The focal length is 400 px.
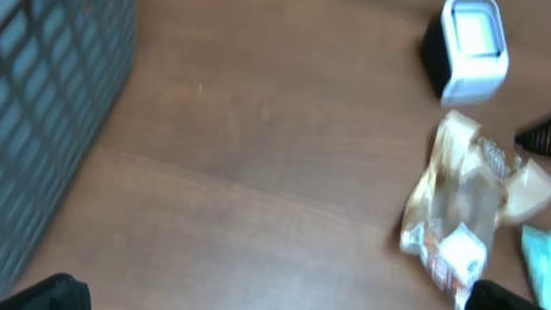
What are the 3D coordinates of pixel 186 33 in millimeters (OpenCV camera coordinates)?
(-126, -171, 561)

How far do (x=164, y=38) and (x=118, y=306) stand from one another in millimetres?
350

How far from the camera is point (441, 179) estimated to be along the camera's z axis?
1.607 feet

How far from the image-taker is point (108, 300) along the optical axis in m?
0.389

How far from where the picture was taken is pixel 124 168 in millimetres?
454

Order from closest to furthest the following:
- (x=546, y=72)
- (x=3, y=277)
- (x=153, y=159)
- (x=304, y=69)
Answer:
(x=3, y=277) < (x=153, y=159) < (x=304, y=69) < (x=546, y=72)

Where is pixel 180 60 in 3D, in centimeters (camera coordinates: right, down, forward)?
(-12.9, -12.7, 53.8)

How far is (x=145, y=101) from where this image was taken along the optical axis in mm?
499

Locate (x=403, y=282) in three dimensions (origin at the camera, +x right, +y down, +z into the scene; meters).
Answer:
(0.143, 0.143, 0.446)

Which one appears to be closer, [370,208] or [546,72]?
[370,208]

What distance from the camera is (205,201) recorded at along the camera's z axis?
17.81 inches

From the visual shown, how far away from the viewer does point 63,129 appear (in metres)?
0.341

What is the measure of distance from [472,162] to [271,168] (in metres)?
0.240

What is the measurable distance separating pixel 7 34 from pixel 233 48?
357mm

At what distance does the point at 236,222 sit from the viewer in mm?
447

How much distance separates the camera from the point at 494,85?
1.850ft

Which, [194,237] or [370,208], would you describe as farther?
[370,208]

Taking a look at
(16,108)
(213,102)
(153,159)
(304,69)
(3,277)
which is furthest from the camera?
(304,69)

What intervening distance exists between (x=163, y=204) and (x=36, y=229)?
12.6 centimetres

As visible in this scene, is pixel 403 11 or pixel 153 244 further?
pixel 403 11

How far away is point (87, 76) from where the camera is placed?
0.353 metres

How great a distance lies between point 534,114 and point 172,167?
53.4cm

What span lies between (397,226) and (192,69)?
331 mm
